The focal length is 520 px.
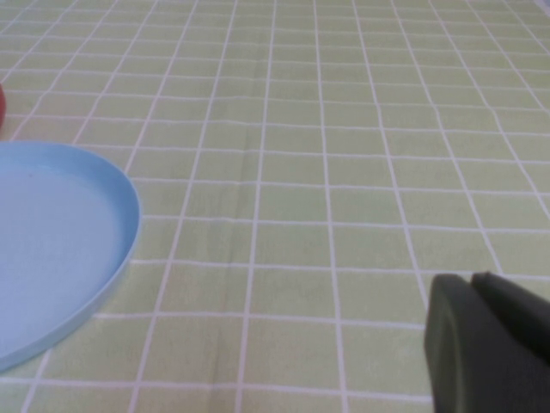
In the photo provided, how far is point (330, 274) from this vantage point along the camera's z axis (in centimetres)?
31.6

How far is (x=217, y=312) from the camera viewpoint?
292 mm

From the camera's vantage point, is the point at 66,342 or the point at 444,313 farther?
the point at 66,342

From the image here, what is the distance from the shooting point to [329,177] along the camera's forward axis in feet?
1.285

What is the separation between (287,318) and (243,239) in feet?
0.228

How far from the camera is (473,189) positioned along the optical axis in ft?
1.254

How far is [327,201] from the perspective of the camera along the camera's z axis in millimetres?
369

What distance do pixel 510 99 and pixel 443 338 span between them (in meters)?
0.446

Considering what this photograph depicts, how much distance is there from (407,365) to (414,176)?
0.168 m

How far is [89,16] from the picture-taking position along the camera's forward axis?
2.065 feet

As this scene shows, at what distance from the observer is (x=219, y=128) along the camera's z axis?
1.451ft

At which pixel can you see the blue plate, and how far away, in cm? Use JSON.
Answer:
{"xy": [59, 249], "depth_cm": 32.4}

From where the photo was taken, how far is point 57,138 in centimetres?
42.5

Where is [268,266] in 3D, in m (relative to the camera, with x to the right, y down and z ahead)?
(-0.003, 0.030, 0.320)

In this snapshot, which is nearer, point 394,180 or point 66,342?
point 66,342

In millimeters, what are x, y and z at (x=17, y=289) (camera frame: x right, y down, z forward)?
(-146, 41, 299)

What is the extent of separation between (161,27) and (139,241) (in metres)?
0.361

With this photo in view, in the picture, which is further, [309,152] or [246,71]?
[246,71]
